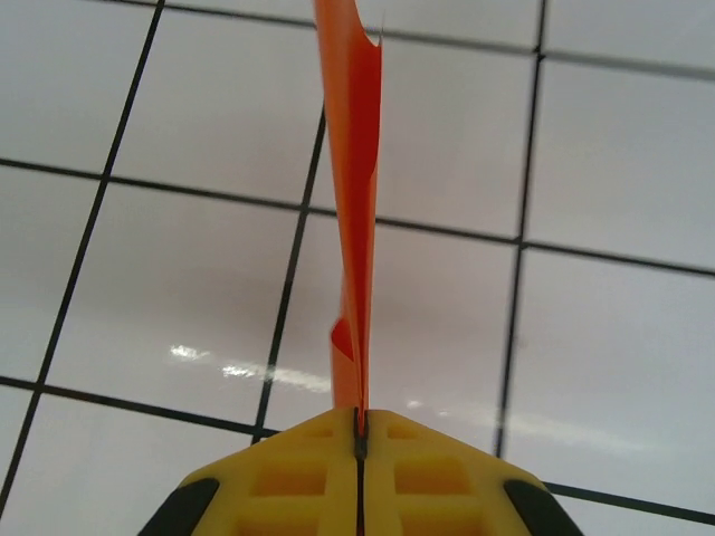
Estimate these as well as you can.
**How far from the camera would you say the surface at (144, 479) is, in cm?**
Roughly 18.3cm.

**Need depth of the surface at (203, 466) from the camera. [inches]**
7.2in, roughly.

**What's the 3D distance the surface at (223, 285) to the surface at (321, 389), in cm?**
~6.4cm

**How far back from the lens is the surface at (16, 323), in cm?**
The surface at (16, 323) sits about 19.9cm away.

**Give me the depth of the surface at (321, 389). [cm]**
18.8cm, roughly.

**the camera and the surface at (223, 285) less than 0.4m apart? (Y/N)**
Y

